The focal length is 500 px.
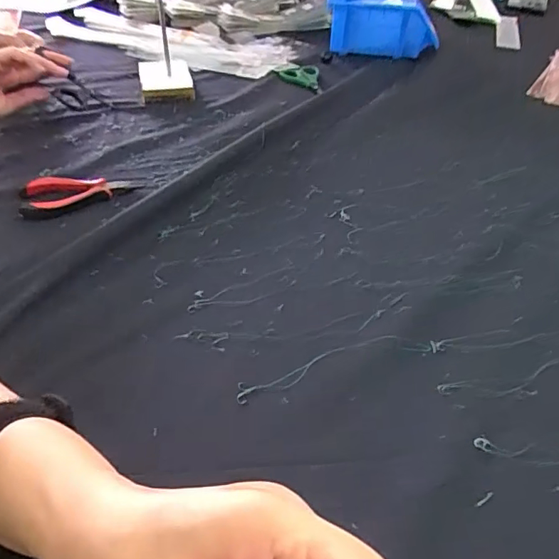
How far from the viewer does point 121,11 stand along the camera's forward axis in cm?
90.0

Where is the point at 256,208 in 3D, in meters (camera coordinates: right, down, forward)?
(-0.024, -0.073, 0.520)

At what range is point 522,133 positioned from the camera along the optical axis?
67.3 centimetres

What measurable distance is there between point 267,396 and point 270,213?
220 millimetres

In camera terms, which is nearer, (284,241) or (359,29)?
(284,241)

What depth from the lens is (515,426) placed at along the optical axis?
0.34m

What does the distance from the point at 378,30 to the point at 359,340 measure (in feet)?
1.99

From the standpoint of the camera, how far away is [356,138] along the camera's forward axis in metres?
0.64

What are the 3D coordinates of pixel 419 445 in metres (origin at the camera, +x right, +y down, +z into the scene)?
(0.091, 0.109, 0.324)

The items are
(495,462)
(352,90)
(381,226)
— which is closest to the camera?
(495,462)

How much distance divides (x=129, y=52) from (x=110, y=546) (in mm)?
784

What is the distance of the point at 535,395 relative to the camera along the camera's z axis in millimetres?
358

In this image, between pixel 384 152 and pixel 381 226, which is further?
pixel 384 152

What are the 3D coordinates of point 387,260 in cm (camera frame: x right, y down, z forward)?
(9.9, -1.7, 46.0)

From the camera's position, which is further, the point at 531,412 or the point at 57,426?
the point at 531,412

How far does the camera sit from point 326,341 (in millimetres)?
389

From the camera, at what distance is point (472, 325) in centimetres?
40.6

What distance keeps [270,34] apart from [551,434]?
0.78 m

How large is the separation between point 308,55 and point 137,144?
1.211ft

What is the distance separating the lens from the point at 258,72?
77.8 cm

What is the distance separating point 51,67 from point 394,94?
1.496ft

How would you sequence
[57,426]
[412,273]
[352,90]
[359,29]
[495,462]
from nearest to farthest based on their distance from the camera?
[57,426] → [495,462] → [412,273] → [352,90] → [359,29]

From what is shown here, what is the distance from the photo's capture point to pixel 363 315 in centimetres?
41.2
